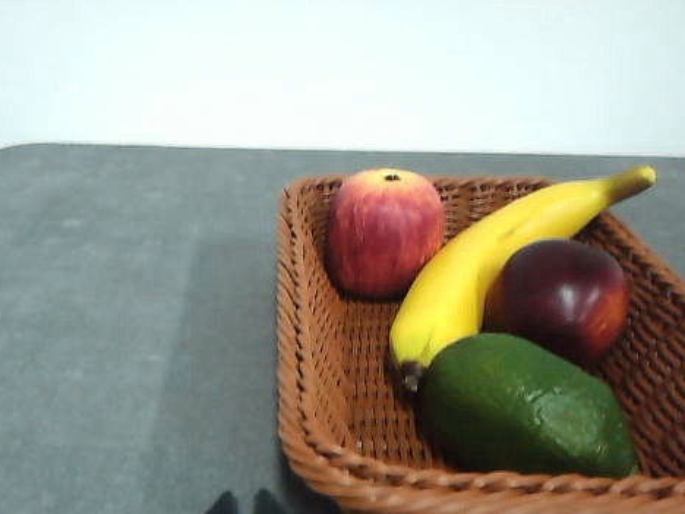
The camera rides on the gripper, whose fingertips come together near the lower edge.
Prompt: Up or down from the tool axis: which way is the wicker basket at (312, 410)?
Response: Down.

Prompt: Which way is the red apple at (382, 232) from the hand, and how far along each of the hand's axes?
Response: 7.6 centimetres to the right, 0.2 centimetres up, 27.0 centimetres forward.

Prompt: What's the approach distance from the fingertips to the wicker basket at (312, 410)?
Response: ~10.9 centimetres.

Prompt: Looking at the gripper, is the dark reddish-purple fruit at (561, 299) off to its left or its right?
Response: Right.

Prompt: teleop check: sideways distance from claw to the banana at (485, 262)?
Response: 12.8 centimetres to the right.

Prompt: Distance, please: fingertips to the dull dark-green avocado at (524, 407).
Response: ~16.8 centimetres.

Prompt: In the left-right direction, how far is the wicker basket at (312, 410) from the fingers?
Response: 2.2 centimetres to the right.

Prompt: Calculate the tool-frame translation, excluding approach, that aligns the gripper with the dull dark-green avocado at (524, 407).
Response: 10.5 centimetres to the right, 3.9 centimetres down.

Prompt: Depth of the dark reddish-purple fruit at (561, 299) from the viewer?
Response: ~31.4 centimetres.

